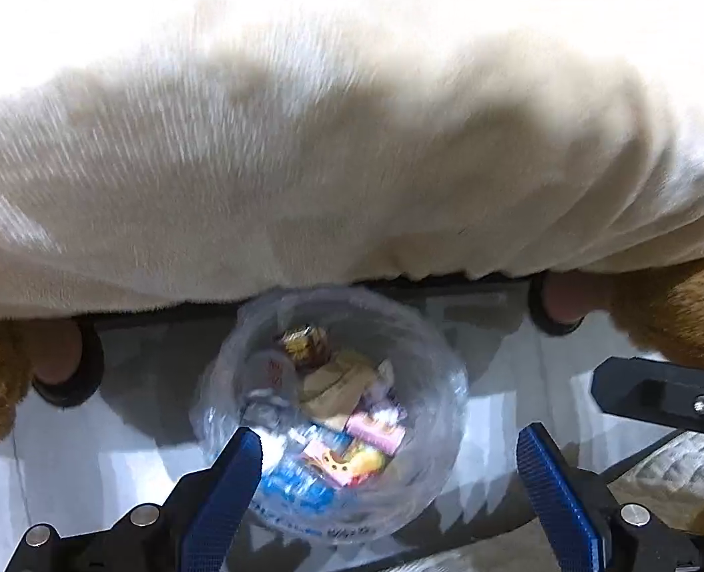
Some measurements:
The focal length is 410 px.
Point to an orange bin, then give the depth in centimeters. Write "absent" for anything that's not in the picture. absent
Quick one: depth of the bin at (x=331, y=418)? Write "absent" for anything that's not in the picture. 46 centimetres.
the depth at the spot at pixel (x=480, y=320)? 58 centimetres.
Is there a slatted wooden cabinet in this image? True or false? False.
